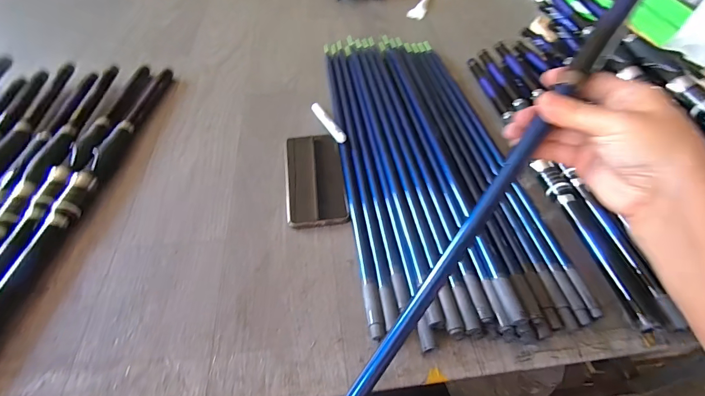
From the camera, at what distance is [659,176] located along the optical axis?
0.694 ft

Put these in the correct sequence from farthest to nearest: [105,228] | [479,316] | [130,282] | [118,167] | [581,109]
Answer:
[118,167] > [105,228] > [130,282] > [479,316] > [581,109]

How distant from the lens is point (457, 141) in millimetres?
510

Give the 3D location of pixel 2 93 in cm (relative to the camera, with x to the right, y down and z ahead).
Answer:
(-57.4, -17.1, 56.7)

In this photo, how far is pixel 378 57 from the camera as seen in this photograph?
2.196ft

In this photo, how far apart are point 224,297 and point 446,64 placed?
58.2 centimetres

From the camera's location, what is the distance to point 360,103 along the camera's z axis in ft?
1.887

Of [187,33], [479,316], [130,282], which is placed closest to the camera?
[479,316]

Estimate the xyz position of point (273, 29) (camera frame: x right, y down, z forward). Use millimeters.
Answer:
(-181, -387, 795)

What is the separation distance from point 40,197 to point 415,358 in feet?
1.561

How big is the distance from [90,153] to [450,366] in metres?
0.523

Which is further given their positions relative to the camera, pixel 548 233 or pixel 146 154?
pixel 146 154

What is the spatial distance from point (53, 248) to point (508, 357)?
19.79 inches

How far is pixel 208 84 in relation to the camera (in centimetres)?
63.8

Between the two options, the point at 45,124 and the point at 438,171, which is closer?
the point at 438,171

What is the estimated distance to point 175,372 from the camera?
0.317 metres

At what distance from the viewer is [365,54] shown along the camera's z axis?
67.8cm

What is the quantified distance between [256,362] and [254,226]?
16.2cm

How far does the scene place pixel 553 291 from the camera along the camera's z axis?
359 millimetres

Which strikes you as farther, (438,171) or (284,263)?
(438,171)

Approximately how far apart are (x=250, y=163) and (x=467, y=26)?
2.036ft

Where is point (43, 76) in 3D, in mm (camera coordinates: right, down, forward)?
(-547, -214, 611)

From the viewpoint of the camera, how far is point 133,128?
530 mm
